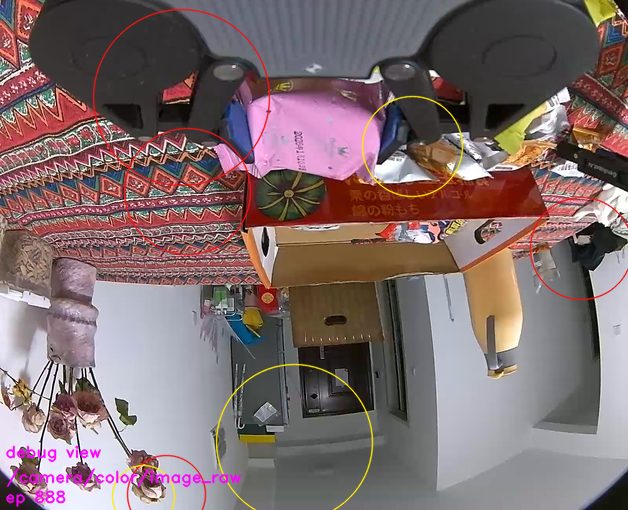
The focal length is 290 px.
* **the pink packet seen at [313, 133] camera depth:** 12 cm.
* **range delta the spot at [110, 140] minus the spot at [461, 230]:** -22 cm.
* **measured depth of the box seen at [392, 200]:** 24 cm.
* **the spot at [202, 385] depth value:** 172 cm.
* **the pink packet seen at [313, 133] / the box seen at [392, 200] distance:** 14 cm.
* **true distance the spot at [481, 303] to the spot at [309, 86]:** 67 cm.
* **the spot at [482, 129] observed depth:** 8 cm.
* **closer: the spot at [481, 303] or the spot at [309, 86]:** The spot at [309, 86].
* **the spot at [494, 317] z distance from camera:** 55 cm.
